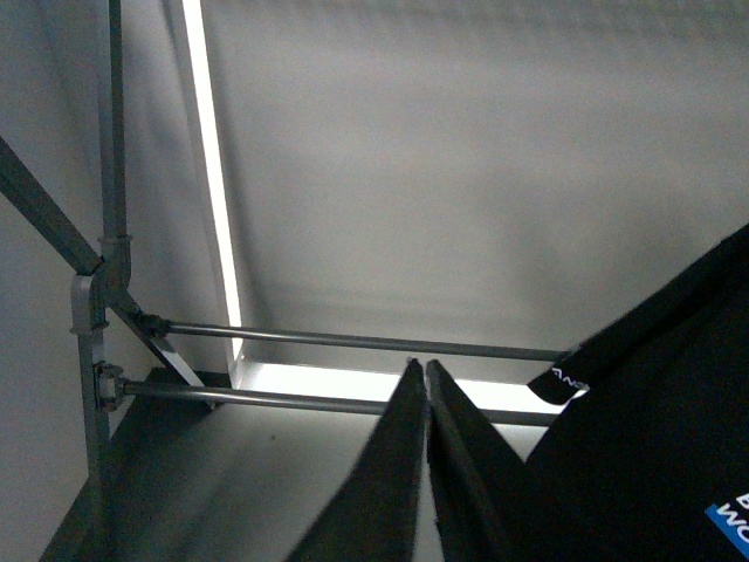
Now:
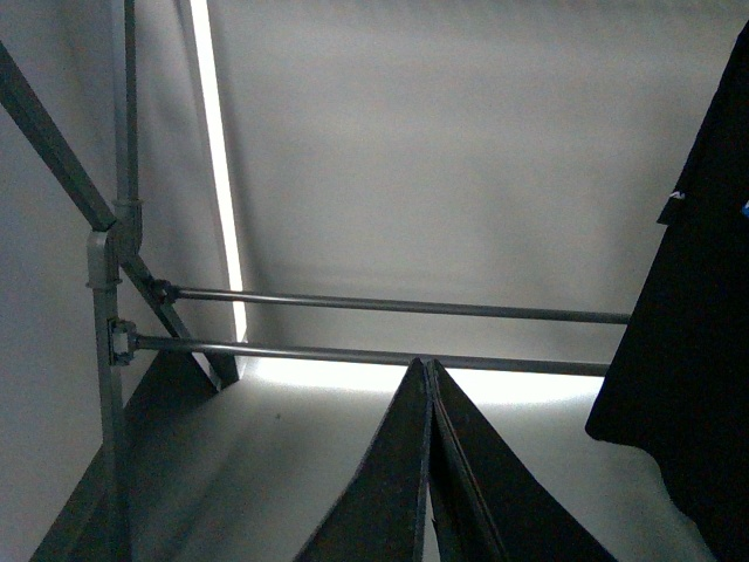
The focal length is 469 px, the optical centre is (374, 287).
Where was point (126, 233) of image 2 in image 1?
[113, 273]
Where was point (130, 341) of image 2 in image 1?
[117, 386]
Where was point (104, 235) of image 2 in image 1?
[89, 279]
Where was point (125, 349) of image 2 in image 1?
[112, 394]
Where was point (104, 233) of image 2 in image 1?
[89, 277]
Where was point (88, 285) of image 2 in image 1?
[72, 331]
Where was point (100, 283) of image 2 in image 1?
[84, 330]
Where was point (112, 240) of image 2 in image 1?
[98, 284]
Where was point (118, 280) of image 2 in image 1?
[105, 323]
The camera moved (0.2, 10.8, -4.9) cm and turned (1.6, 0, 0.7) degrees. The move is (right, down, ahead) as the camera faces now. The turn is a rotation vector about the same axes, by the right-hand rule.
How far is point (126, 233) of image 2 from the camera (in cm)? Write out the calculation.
Match in image 1: (113, 273)
Lens distortion: small
With the camera's turn undone = (113, 273) rotated by (-1.6, 0, -0.7) degrees = (113, 289)
Shift in y = 289 - 233 = 56 px
Pixels from centre = 289 - 287 = 2 px
Depth = (focal length * move down - pixels from centre * move ahead) / shift = (469 * 10.8 - 2 * (-4.9)) / 56 = (5065.2 - (-9.8)) / 56 = 5075 / 56 = 90.6 cm
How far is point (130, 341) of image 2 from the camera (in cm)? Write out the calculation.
Match in image 1: (117, 386)
Lens distortion: small
With the camera's turn undone = (117, 386) rotated by (-1.6, 0, -0.7) degrees = (117, 403)
Shift in y = 403 - 341 = 62 px
Pixels from centre = 403 - 287 = 116 px
Depth = (focal length * move down - pixels from centre * move ahead) / shift = (469 * 10.8 - 116 * (-4.9)) / 62 = (5065.2 - (-568.4)) / 62 = 5633.6 / 62 = 90.9 cm
